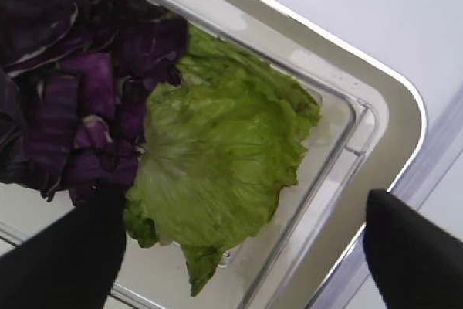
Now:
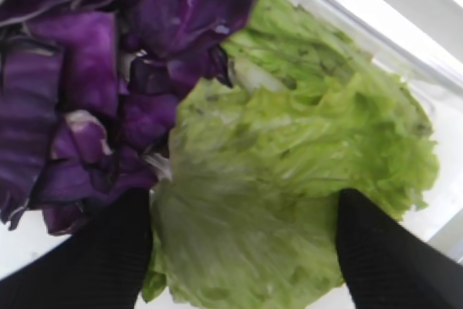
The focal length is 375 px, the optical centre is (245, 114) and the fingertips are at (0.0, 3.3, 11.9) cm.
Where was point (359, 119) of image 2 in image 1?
[255, 98]
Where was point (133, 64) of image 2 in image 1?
[123, 84]
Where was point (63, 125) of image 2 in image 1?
[81, 125]
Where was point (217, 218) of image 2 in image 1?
[177, 169]
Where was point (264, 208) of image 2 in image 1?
[206, 162]
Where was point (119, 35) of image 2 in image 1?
[113, 66]
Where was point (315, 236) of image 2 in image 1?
[248, 186]
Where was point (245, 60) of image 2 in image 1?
[188, 73]
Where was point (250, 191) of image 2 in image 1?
[195, 150]
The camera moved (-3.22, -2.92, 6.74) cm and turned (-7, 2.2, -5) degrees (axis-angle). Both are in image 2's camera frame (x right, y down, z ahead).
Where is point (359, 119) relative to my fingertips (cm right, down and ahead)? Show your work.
Same point in image 1: (255, 98)
Lens distortion: small
Without the rotation = (255, 98) rotated by (7, -2.2, 5) degrees = (244, 52)
Disparity in x = 244 - 359 = -115 px
Pixels from centre = 244 - 245 = -1 px
Depth = (focal length * move right - pixels from centre * move ahead) / disparity = (375 * (-3.22) - (-1) * 6.74) / (-115) = (-1207.5 - (-6.74)) / (-115) = -1200.76 / (-115) = 10.4 cm
Right of the camera = (x - centre x) * depth / focal length = (359 - 245) * 10.4 / 375 = 3.2 cm
Down from the camera = (y - centre y) * depth / focal length = (119 - 114) * 10.4 / 375 = 0.1 cm
From the fingertips = (right, down, depth) - fingertips = (3.2, 0.1, 10.4) - (0.0, 3.3, 11.9) = (3.2, -3.2, -1.5) cm
Between the fingers? no
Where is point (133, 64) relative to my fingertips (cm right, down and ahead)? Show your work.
Same point in image 1: (123, 84)
Lens distortion: small
Without the rotation = (123, 84) rotated by (7, -2.2, 5) degrees = (110, 25)
Disparity in y = 25 - 64 = -39 px
Pixels from centre = 25 - 114 = -89 px
Depth = (focal length * move down - pixels from centre * move ahead) / disparity = (375 * (-2.92) - (-89) * 6.74) / (-39) = (-1095 - (-599.86)) / (-39) = -495.14 / (-39) = 12.7 cm
Right of the camera = (x - centre x) * depth / focal length = (133 - 245) * 12.7 / 375 = -3.8 cm
Down from the camera = (y - centre y) * depth / focal length = (64 - 114) * 12.7 / 375 = -1.7 cm
From the fingertips = (right, down, depth) - fingertips = (-3.8, -1.7, 12.7) - (0.0, 3.3, 11.9) = (-3.8, -5.0, 0.8) cm
Between the fingers? no
